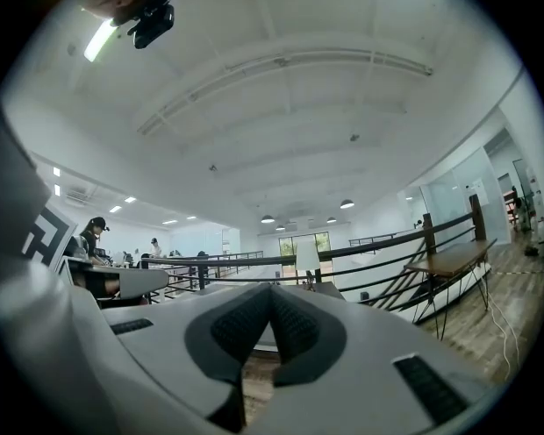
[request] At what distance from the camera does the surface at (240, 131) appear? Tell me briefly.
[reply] Looks like 8.4 ft.
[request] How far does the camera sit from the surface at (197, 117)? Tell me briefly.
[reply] Somewhere near 6.5 ft.
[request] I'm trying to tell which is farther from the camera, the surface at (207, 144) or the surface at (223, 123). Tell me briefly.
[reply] The more distant is the surface at (207, 144).
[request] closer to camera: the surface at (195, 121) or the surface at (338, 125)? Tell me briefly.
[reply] Going with the surface at (195, 121).
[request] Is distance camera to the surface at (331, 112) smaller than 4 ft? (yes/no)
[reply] No.
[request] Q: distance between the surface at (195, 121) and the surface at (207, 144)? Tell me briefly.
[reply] Just about 2.2 ft.
